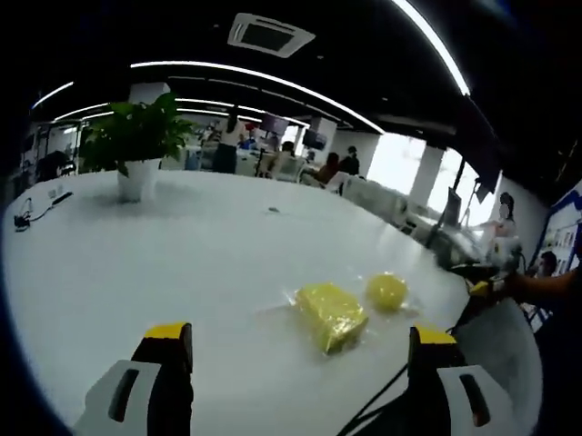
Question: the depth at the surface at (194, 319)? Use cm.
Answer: Estimated at 19.3 centimeters.

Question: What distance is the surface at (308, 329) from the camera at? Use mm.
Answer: Around 234 millimeters.

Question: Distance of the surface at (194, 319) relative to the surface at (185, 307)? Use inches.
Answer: Roughly 0.9 inches.

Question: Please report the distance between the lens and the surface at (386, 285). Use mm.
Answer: 318 millimeters.

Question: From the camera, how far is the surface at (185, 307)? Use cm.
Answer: Somewhere near 20.3 centimeters.

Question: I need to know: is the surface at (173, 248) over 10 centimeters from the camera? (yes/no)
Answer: Yes.

